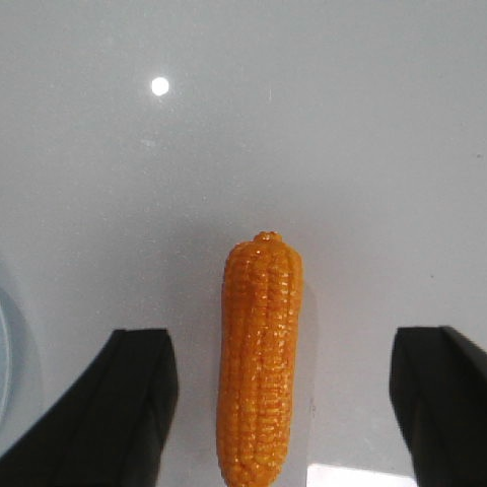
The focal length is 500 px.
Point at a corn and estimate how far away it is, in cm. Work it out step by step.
Pixel: (264, 269)
Edges: (221, 358), (294, 361)
Size in the image = sqrt((294 - 221)^2 + (361 - 358)^2) = 73 px
True size: about 3.8 cm
Distance = focal length * true size / size in the image = 500 * 3.8 / 73 = 26.0 cm
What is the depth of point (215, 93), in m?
0.328
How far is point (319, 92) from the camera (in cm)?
32.8
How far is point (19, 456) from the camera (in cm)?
7.5
